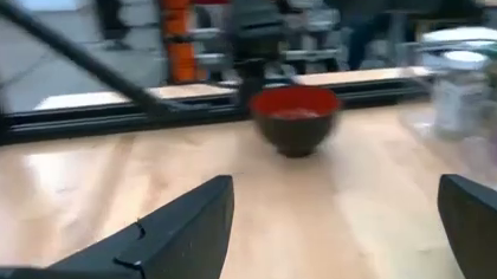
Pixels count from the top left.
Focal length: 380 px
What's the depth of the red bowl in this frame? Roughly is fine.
Estimated at 43 cm.
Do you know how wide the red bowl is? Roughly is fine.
About 9 cm, judging by the image.
